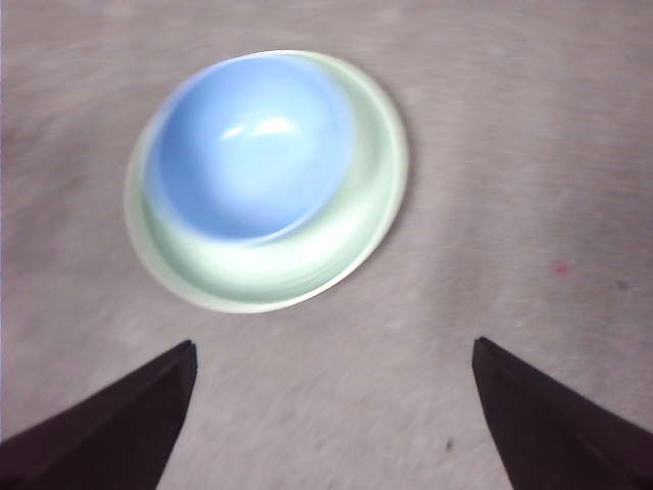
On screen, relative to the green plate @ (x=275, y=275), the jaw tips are lower.
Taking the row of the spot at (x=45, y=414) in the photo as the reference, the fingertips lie above it.
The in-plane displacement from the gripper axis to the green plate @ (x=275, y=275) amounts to 42 mm to the left and 68 mm down.
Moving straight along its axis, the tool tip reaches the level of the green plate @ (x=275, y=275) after 194 mm.
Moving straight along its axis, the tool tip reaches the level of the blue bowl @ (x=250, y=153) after 261 mm.
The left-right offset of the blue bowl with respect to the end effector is 67 mm to the left.
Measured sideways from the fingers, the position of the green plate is 42 mm to the left.
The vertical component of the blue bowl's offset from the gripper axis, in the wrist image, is 7 mm up.
